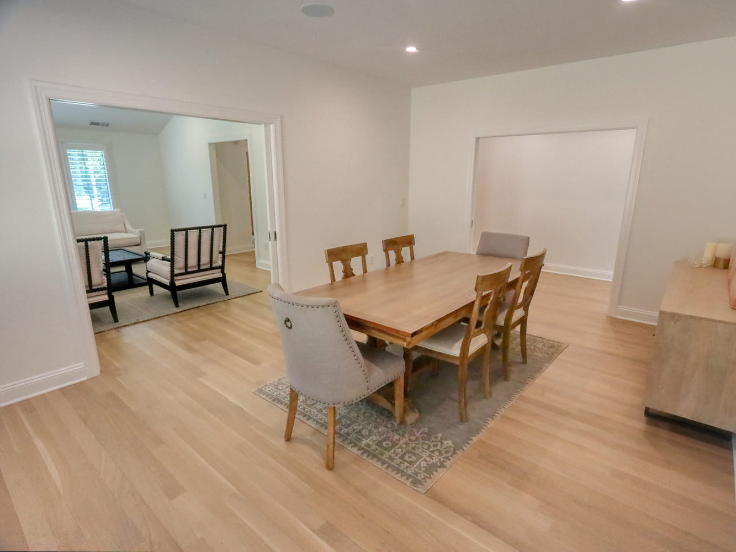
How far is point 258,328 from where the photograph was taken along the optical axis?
3.66 meters

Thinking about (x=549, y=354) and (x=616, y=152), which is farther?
(x=616, y=152)

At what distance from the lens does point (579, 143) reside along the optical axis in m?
5.08

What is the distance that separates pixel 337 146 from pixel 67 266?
2.68 meters

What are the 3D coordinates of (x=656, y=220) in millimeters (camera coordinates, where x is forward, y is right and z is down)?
(3404, 2707, -521)

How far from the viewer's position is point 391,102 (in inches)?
183

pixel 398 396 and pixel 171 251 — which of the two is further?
pixel 171 251

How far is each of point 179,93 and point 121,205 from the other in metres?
5.43

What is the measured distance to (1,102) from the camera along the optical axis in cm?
224

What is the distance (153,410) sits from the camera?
7.82 ft

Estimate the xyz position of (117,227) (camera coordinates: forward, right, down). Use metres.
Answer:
(6.54, -4.26, -0.83)

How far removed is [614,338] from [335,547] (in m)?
3.02

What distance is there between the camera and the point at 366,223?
15.4 ft

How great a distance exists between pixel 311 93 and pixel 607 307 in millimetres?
3890

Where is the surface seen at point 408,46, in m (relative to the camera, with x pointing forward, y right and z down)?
(3.21, 0.36, -1.98)

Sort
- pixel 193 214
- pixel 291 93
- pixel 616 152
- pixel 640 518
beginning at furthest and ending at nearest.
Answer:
pixel 193 214
pixel 616 152
pixel 291 93
pixel 640 518

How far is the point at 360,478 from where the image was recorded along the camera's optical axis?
1.84 m

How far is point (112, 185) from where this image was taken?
23.4 ft

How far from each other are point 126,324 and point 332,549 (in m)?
3.22

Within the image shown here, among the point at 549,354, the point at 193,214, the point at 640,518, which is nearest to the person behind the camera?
the point at 640,518

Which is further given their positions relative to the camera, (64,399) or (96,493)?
(64,399)

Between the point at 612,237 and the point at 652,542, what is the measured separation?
4465 millimetres

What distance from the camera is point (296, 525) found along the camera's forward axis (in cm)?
160
